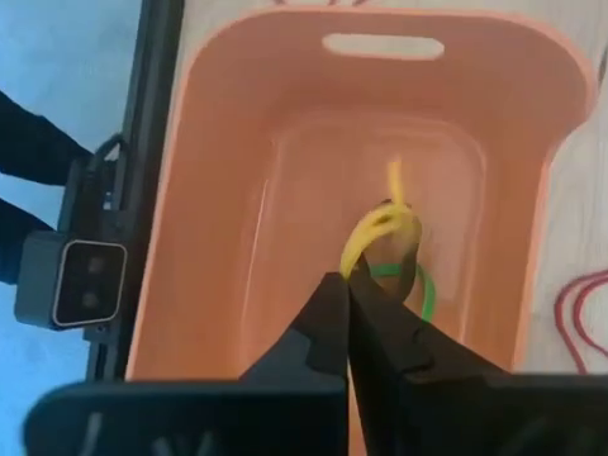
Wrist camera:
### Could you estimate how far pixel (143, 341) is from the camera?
15.3 centimetres

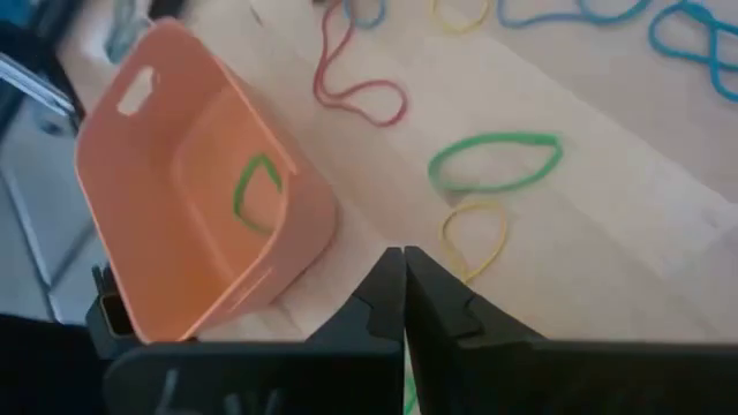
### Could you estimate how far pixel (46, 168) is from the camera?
215.7 centimetres

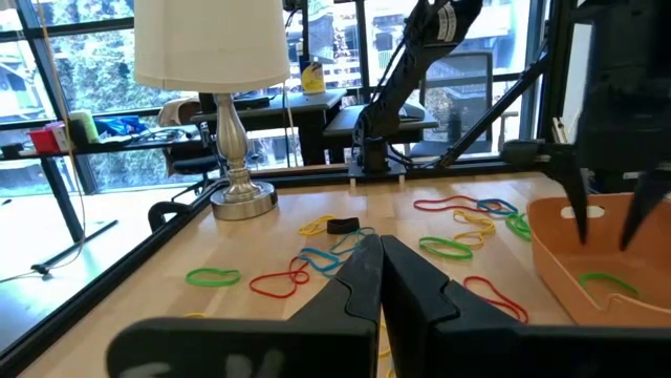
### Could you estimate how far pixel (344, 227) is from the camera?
53.2 centimetres

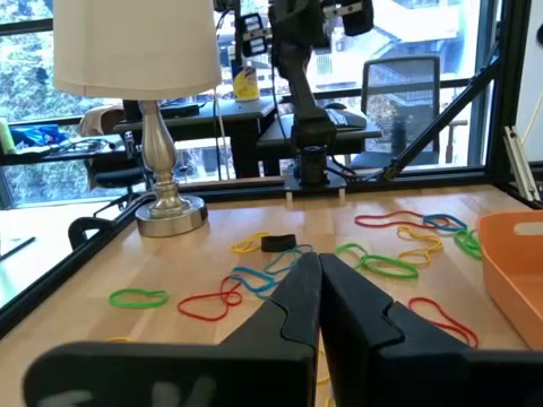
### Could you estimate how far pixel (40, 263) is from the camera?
274.1 centimetres

